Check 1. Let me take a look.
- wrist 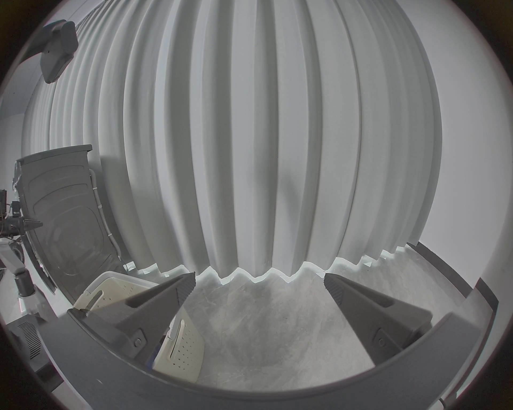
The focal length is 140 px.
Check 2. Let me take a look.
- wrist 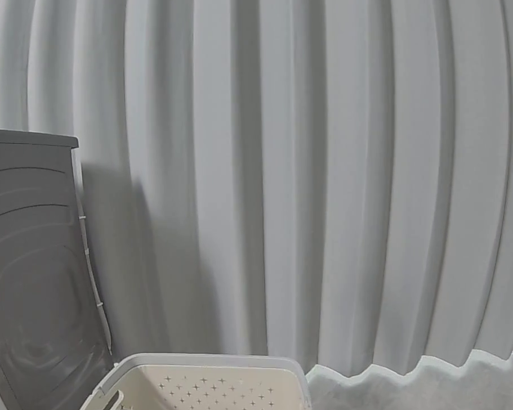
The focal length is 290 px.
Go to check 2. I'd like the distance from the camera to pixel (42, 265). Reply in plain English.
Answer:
Roughly 56.4 cm from the viewpoint.
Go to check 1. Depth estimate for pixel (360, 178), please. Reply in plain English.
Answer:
Looks like 62.5 cm.
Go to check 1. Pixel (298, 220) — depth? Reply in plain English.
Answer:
The camera is 61.8 cm from pixel (298, 220).
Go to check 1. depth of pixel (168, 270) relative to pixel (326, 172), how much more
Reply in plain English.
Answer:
My estimate is 13.6 cm.
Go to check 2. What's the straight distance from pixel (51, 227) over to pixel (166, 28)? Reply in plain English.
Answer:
62.9 cm or so.
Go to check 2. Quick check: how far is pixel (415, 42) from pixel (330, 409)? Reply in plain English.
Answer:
Close to 114.2 cm.
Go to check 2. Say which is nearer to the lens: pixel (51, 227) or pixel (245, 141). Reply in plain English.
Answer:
I'd say pixel (51, 227).
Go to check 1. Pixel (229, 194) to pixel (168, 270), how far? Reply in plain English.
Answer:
approx 66.2 cm
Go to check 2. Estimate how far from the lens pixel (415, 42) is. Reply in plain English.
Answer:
The depth is 77.2 cm.
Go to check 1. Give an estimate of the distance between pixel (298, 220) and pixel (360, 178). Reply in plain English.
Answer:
Estimated: 41.6 cm.
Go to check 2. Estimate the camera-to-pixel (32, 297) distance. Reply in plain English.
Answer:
Roughly 51.5 cm from the viewpoint.
